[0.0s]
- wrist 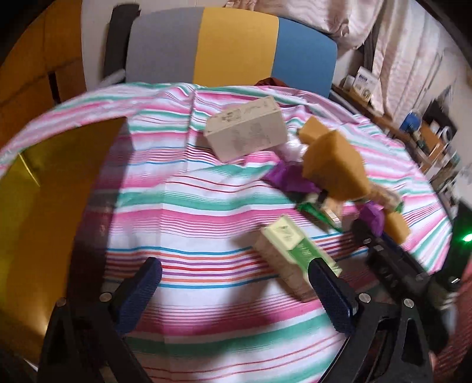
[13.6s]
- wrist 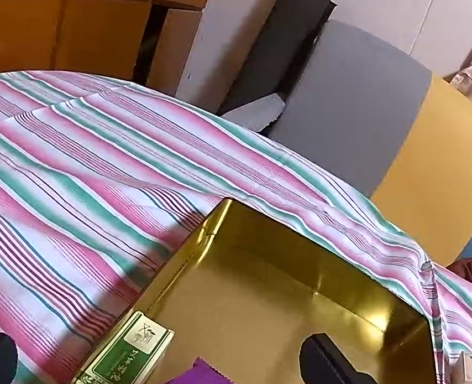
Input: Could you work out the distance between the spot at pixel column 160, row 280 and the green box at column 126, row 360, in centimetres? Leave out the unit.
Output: 6.9
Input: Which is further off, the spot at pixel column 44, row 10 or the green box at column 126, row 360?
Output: spot at pixel column 44, row 10
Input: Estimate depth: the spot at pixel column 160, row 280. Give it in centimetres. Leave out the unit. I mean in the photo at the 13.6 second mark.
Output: 23.4
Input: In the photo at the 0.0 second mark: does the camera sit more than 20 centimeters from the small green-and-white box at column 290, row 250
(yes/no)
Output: No
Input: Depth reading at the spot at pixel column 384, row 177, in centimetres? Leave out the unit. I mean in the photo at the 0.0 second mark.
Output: 30.2
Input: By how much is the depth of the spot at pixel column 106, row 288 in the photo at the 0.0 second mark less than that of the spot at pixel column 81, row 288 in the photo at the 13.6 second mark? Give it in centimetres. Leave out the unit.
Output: 12.2
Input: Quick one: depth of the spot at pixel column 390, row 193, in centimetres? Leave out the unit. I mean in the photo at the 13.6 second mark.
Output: 97.2
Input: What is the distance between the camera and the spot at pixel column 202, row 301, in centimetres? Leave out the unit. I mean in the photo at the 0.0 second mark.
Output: 12.4
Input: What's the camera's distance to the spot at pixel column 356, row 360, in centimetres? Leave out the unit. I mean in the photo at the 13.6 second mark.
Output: 29.7
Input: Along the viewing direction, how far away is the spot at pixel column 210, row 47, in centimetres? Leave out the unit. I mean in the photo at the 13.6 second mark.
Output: 132.8
